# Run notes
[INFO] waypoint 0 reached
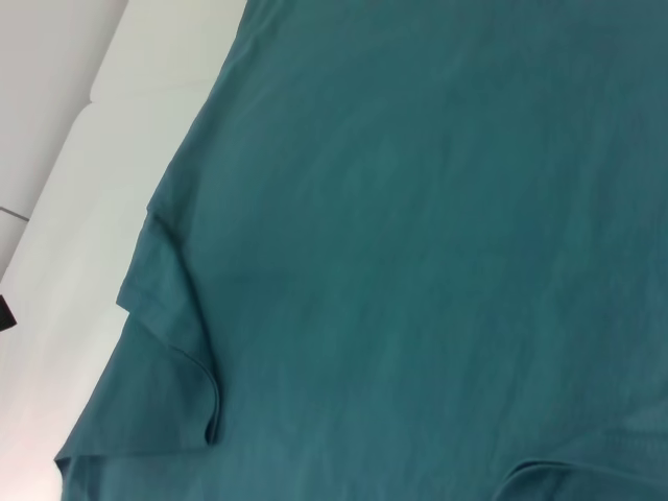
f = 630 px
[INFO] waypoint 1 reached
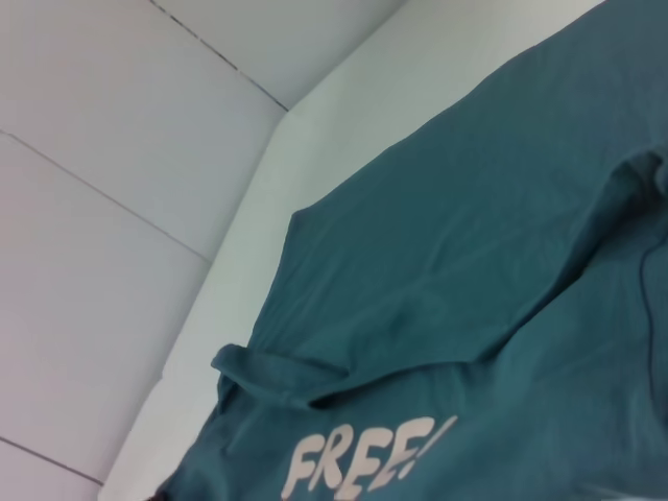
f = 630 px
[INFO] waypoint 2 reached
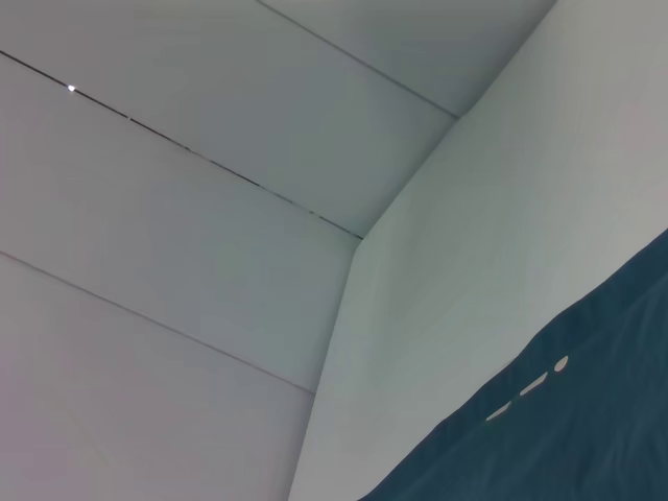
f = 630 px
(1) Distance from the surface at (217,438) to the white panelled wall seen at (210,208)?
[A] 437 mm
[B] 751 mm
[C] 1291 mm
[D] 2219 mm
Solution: A
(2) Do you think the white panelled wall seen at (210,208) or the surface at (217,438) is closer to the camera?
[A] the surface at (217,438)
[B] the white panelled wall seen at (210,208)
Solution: A
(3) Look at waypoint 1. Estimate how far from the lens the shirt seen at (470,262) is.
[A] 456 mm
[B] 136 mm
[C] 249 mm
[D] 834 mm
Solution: A
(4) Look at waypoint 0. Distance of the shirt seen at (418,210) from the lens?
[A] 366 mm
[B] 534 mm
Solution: A
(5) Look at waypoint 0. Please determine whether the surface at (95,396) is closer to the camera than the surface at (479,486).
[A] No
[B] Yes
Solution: A
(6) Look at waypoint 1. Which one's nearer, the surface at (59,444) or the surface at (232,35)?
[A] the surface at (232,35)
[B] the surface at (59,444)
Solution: B
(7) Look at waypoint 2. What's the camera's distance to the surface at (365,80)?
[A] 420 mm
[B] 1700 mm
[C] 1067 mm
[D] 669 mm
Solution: C
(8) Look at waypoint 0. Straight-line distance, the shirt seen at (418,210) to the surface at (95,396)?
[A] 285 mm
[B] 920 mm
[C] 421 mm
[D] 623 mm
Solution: A
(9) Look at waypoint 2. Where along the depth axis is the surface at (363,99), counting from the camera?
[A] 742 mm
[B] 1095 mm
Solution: B
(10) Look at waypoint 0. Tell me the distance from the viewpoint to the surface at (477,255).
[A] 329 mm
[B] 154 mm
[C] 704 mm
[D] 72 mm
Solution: A
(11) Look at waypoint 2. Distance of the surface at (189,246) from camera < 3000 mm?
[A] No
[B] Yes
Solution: B
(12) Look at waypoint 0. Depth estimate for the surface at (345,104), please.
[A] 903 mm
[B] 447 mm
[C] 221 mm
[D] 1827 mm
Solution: B
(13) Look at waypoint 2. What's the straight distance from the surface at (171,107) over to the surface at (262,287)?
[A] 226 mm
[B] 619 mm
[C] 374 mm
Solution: C
